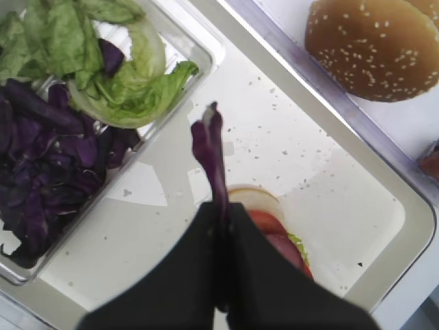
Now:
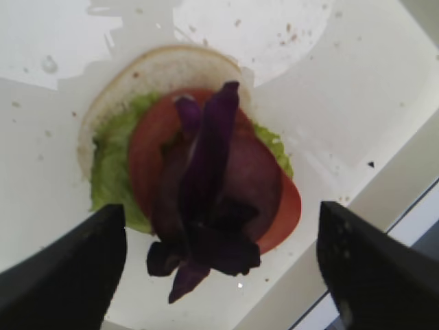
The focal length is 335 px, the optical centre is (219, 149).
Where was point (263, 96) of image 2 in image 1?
[291, 216]
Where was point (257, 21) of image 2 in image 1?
[288, 176]
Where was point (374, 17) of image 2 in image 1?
[352, 177]
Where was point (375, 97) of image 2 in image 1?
[358, 221]
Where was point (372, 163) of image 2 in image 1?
[360, 264]
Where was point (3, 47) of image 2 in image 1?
[161, 184]
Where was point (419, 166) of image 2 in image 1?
[390, 267]
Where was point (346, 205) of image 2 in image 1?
[345, 293]
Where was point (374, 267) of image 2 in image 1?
on the gripper
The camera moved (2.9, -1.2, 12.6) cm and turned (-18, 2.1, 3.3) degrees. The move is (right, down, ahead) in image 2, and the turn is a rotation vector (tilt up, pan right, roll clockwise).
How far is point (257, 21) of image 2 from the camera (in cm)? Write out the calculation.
Same point in image 1: (288, 176)
Lens distortion: small
Without the rotation = (288, 176) rotated by (18, -2.1, -3.3) degrees = (275, 66)
Shift in y = 66 - 21 = 45 px
Pixels from centre = 66 - 149 = -83 px
Depth = (focal length * move down - pixels from centre * move ahead) / shift = (335 * (-1.2) - (-83) * 12.6) / 45 = (-402 - (-1045.8)) / 45 = 643.8 / 45 = 14.3 cm
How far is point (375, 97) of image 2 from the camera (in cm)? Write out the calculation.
Same point in image 1: (358, 221)
Lens distortion: small
Without the rotation = (358, 221) rotated by (18, -2.1, -3.3) degrees = (343, 107)
Shift in x = 343 - 375 = -32 px
Pixels from centre = 343 - 219 = 124 px
Depth = (focal length * move right - pixels from centre * move ahead) / shift = (335 * 2.9 - 124 * 12.6) / (-32) = (971.5 - 1562.4) / (-32) = -590.9 / (-32) = 18.5 cm
